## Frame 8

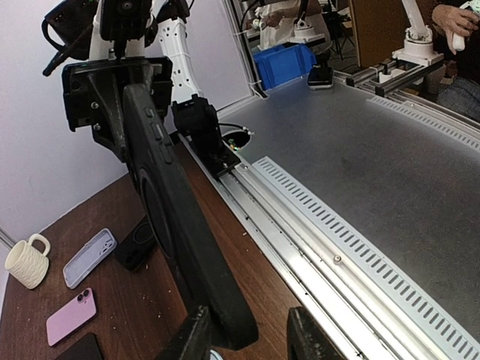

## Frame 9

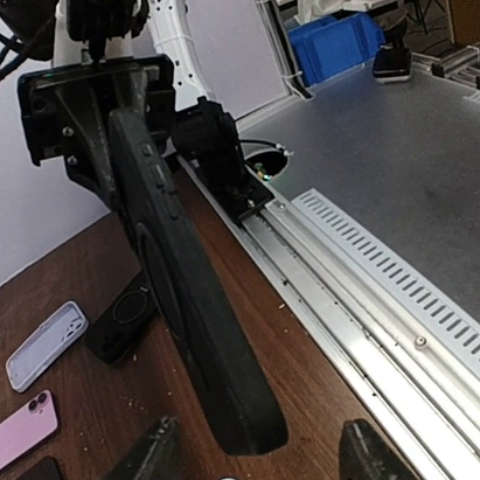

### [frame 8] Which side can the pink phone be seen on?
left

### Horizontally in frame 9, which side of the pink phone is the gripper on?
right

